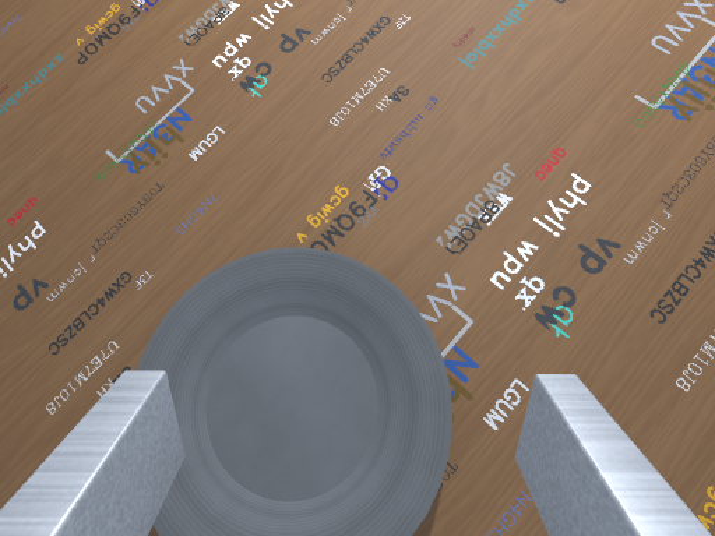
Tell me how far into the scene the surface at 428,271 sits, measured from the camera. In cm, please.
22.2 cm
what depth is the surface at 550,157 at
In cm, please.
23.1 cm
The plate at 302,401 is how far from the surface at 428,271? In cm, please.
9.8 cm
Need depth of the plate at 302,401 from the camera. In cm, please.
20.8 cm
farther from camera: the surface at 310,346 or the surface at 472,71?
The surface at 472,71
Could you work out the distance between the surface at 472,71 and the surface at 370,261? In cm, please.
14.0 cm
